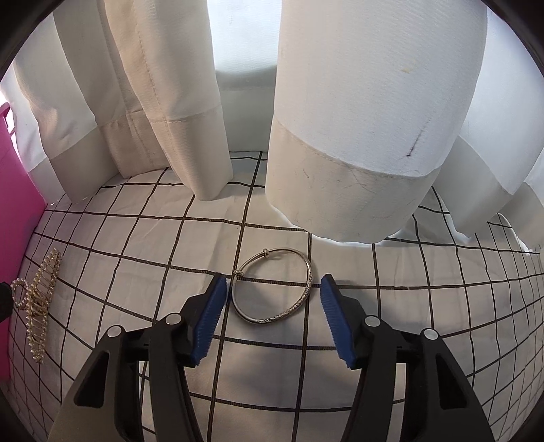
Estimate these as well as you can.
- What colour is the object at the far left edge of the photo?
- Bright pink
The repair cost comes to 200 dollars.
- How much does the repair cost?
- The repair costs 200 dollars.
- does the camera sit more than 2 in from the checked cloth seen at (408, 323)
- Yes.
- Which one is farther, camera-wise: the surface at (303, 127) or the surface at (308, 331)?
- The surface at (308, 331).
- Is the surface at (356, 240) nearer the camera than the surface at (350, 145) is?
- No.
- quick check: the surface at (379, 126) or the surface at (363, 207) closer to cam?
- The surface at (379, 126).
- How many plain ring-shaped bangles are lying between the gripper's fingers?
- One
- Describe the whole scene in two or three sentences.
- A black gripper reaches over a pale surface with a dark grid of lines, with a thin silver ring between its fingertips. Large off-white forms stand behind it. On the left are a pink object and a small beaded, metallic-looking item.
